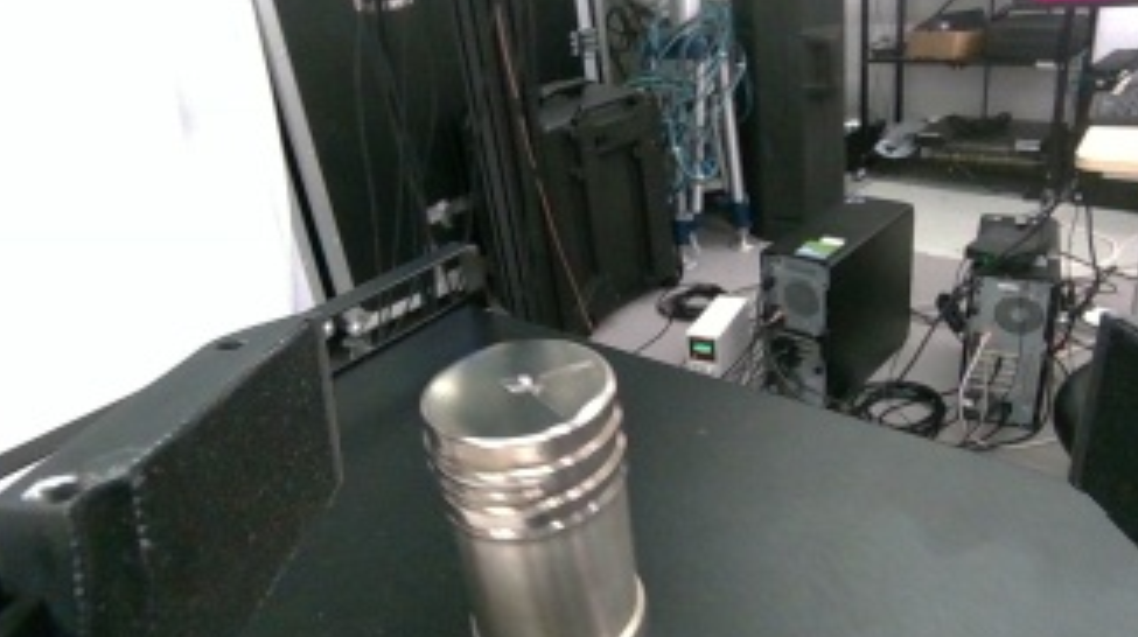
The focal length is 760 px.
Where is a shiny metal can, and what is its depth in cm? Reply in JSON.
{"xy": [523, 414], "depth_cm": 14.8}
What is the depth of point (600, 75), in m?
2.432
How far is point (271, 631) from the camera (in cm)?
20.7
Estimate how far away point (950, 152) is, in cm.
279.0
